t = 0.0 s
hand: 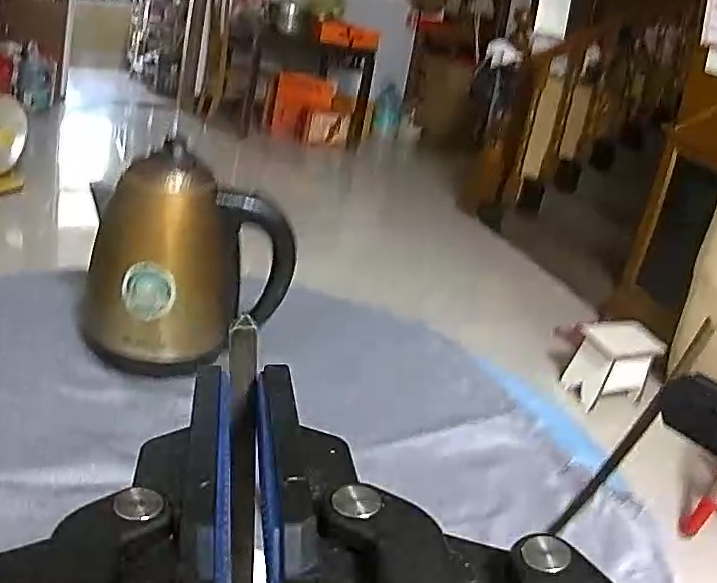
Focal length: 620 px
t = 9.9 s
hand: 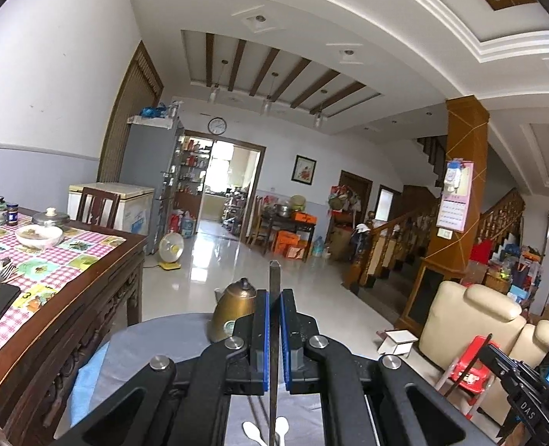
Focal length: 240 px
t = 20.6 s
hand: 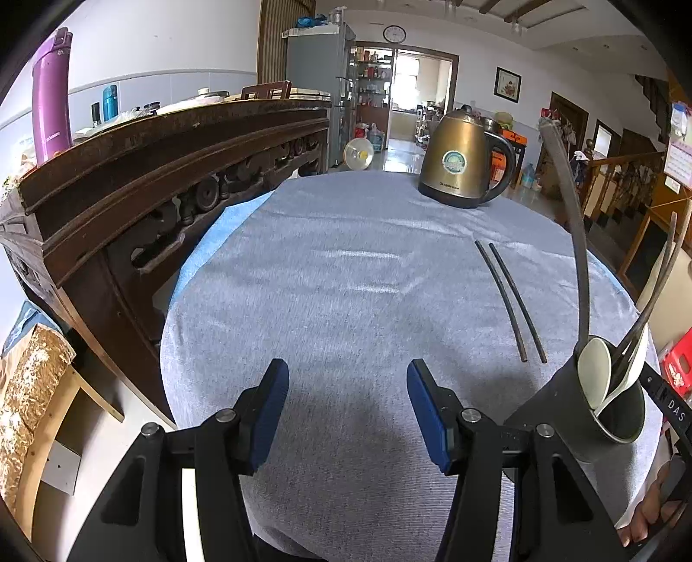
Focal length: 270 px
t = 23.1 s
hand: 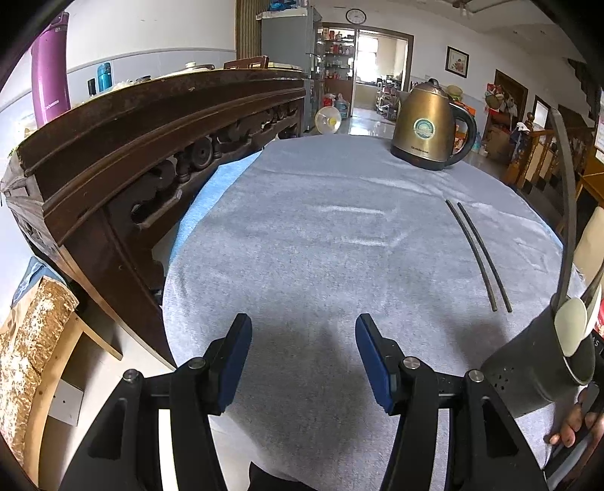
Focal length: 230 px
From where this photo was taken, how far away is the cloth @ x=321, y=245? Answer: 0.26 m
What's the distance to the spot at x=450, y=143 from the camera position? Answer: 0.43 m
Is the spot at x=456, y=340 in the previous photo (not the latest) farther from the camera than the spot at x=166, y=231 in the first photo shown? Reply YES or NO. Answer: NO
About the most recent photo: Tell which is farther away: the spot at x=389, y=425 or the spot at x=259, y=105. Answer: The spot at x=259, y=105
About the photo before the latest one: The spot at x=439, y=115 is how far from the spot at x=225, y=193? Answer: 4.83 m
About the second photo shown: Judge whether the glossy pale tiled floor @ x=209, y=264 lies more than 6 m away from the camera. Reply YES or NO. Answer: NO
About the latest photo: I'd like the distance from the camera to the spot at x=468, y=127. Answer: 0.39 m
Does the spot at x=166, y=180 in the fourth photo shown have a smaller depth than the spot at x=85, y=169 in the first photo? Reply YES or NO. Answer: YES
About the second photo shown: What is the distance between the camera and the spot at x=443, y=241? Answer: 1.92 m
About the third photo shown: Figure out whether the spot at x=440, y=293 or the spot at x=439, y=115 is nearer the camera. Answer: The spot at x=440, y=293
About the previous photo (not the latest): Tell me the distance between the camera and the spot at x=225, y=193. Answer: 0.41 m
